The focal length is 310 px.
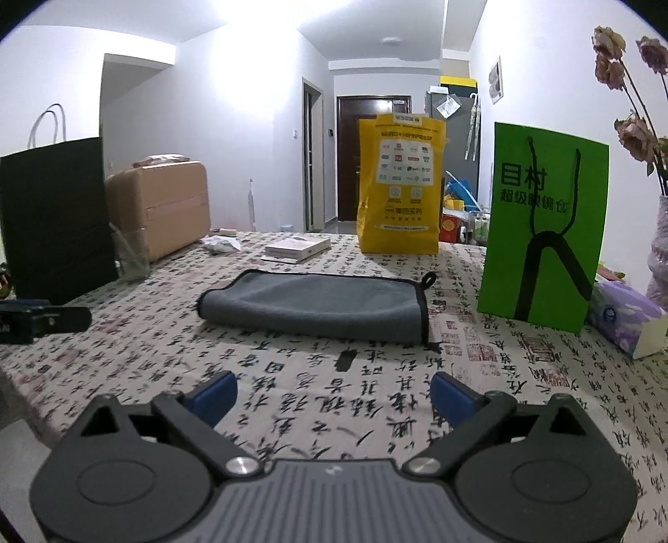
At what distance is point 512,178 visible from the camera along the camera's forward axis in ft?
1.119

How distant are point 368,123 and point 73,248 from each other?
2.252 feet

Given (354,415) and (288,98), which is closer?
(354,415)

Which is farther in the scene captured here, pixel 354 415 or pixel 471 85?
pixel 471 85

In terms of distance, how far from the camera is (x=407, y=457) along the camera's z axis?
8.19 inches

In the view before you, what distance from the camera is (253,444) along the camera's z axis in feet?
0.722

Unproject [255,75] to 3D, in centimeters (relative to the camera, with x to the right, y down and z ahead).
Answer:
(-82.7, -231.5, 247.3)

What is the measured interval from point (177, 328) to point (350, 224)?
4.669m

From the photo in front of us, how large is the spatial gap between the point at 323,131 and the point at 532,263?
4.524 metres

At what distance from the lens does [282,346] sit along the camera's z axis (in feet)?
1.152

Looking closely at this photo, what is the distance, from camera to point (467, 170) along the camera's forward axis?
109.61 inches

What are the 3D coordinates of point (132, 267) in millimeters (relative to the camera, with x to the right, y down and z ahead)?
(-439, -75, 561)

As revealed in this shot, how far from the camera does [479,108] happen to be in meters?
2.466

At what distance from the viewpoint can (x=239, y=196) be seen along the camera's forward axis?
3.023 meters

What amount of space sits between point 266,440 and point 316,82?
456.7 centimetres

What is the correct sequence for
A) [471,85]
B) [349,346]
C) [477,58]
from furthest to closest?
[471,85] → [477,58] → [349,346]

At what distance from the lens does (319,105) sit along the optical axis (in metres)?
3.832
